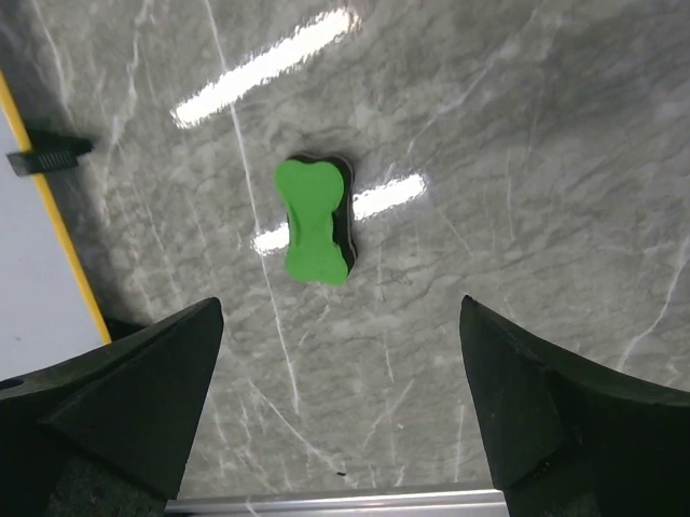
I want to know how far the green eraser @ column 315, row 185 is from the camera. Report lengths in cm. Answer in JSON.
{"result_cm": 21.3}

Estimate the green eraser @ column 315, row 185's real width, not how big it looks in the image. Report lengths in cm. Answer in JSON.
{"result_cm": 3.5}

